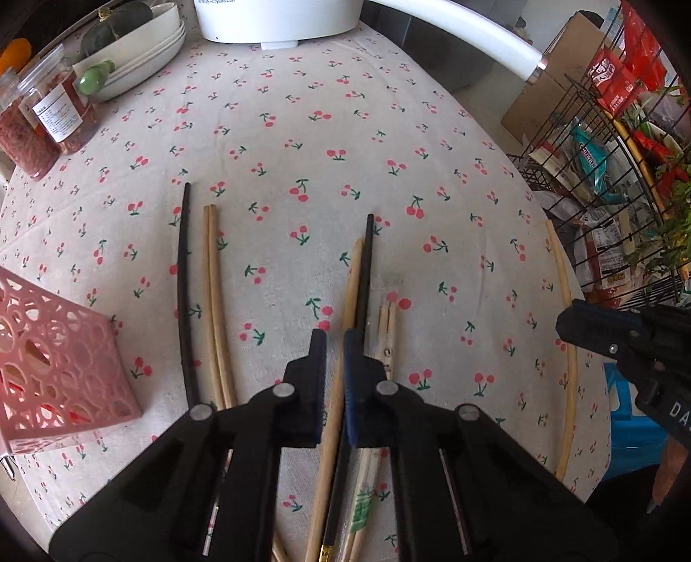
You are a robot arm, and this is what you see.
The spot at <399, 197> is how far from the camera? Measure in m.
roughly 0.166 metres
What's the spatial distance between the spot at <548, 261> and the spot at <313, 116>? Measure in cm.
roughly 22.0 centimetres
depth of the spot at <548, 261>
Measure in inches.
roughly 6.3 inches
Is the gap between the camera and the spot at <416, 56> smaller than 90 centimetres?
yes
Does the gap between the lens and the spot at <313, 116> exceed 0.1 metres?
yes
